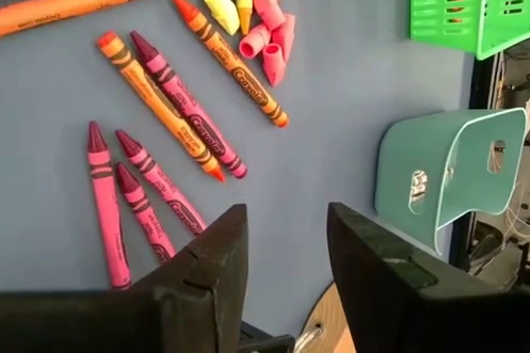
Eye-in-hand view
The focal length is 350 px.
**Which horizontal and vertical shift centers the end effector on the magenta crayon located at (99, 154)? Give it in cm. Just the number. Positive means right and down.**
(-7.6, -0.7)

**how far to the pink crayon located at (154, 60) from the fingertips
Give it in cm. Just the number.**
9.2

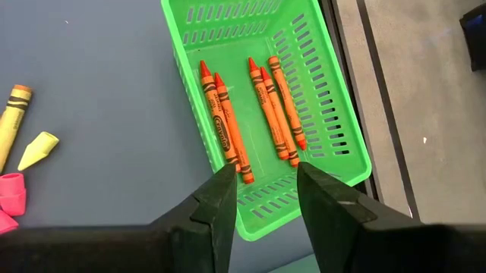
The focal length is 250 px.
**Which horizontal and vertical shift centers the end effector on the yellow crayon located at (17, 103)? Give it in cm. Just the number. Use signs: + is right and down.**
(-14.5, -2.2)

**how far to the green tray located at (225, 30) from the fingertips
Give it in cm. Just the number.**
13.1

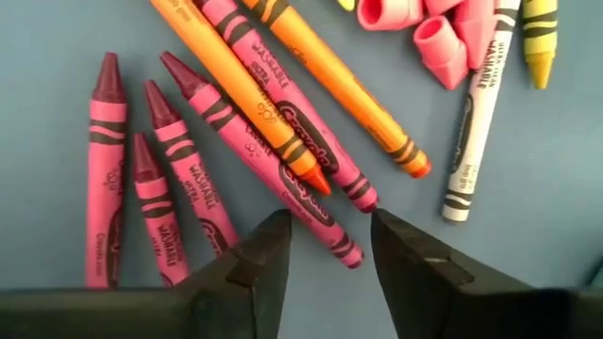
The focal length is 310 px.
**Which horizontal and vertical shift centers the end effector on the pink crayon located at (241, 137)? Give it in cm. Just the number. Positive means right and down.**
(-2.7, -3.3)

